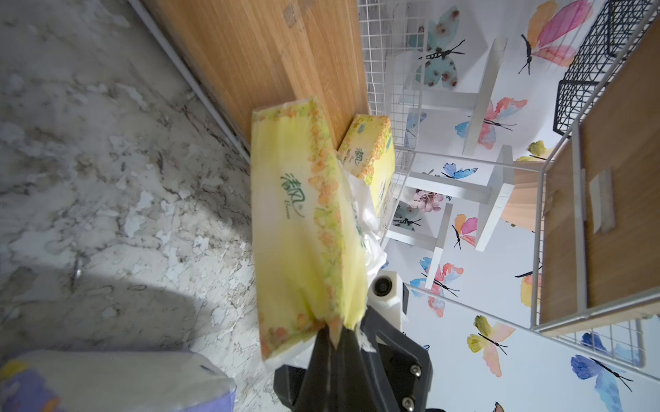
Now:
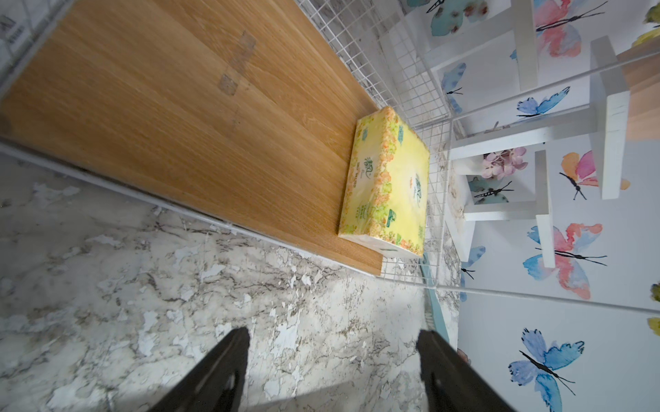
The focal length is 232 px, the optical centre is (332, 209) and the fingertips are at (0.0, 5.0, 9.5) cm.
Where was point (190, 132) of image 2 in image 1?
[250, 38]
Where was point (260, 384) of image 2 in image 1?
[211, 308]
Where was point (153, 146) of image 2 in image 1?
[220, 30]
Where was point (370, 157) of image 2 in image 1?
[362, 149]
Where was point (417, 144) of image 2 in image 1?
[393, 157]
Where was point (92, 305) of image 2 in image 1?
[97, 156]
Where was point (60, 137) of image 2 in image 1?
out of view
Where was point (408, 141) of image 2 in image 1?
[390, 152]
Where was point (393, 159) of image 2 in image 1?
[379, 159]
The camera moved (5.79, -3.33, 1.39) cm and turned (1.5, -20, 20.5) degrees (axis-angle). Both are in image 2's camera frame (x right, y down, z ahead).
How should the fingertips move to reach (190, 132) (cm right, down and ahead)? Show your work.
In image 1: (250, 38)
Lens distortion: small
With the camera's turn undone = (250, 38) rotated by (-1.5, 20, -20.5) degrees = (286, 84)
Shift in x = 286 - 190 = 96 px
Pixels from centre = 286 - 332 = -46 px
Depth = (focal length × move right - pixels from centre × move ahead) / shift = (232 × 5.79 - (-46) × 1.39) / 96 = (1343.28 - (-63.94)) / 96 = 1407.22 / 96 = 14.7 cm
Right of the camera ≈ -9.1 cm
Down from the camera ≈ -4.6 cm
Offset = (right, down, depth) - fingertips = (-9.1, -4.6, 14.7) - (0.0, 5.0, 9.5) = (-9.1, -9.6, 5.2) cm
Between the fingers? no
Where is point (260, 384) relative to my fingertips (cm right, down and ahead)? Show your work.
In image 1: (211, 308)
Lens distortion: small
With the camera's turn undone = (211, 308) rotated by (-1.5, 20, -20.5) degrees = (338, 327)
Shift in x = 338 - 260 = 78 px
Pixels from centre = 338 - 332 = 6 px
Depth = (focal length × move right - pixels from centre × move ahead) / shift = (232 × 5.79 - 6 × 1.39) / 78 = (1343.28 - 8.34) / 78 = 1334.94 / 78 = 17.1 cm
Right of the camera ≈ -5.3 cm
Down from the camera ≈ 12.1 cm
Offset = (right, down, depth) - fingertips = (-5.3, 12.1, 17.1) - (0.0, 5.0, 9.5) = (-5.3, 7.1, 7.6) cm
Between the fingers? no
